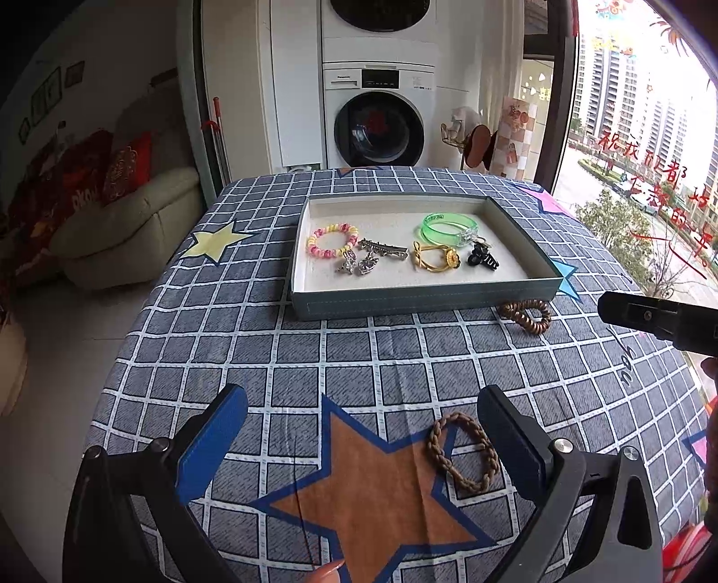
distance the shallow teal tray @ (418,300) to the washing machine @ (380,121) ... 131 cm
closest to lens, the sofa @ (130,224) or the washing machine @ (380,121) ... The sofa
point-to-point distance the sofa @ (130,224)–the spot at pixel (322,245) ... 101 cm
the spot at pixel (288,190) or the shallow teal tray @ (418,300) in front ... The shallow teal tray @ (418,300)
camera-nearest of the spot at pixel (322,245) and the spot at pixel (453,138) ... The spot at pixel (322,245)
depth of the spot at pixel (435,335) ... 24 cm
